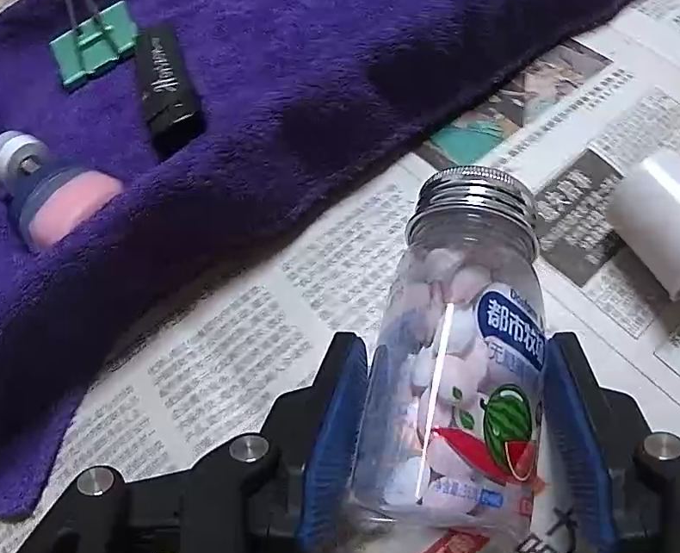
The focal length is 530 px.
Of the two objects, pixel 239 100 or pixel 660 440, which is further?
pixel 239 100

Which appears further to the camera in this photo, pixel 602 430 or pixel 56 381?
pixel 56 381

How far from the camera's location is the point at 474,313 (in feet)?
0.318

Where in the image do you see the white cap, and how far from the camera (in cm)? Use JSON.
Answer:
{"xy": [672, 222], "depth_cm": 10.8}

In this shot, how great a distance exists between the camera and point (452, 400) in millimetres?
89

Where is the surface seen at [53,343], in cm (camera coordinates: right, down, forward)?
(-8.0, 2.0, 13.1)

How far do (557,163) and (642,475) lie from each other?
10.9cm

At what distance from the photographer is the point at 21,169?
0.569ft

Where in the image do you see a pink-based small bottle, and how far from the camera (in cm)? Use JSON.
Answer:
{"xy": [48, 192], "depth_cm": 15.5}

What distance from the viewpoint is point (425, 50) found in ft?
0.477

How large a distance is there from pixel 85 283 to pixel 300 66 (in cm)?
11.5

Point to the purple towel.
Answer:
[307,62]

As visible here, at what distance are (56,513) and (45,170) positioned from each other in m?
0.130

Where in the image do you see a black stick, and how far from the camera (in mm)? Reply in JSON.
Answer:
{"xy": [168, 83], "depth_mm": 184}

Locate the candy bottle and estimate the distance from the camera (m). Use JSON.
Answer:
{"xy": [462, 363], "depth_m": 0.092}

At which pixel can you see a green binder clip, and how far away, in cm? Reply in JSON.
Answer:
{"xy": [91, 45], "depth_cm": 21.4}

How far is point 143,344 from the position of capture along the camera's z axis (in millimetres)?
149

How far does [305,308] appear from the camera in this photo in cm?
14.5

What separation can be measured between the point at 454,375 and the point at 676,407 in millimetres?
66

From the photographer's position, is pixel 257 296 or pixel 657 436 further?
pixel 257 296

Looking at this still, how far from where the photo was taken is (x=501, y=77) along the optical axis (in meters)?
0.169

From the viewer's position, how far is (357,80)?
14.0 cm

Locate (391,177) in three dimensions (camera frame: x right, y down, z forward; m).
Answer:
(0.016, -0.031, 0.161)
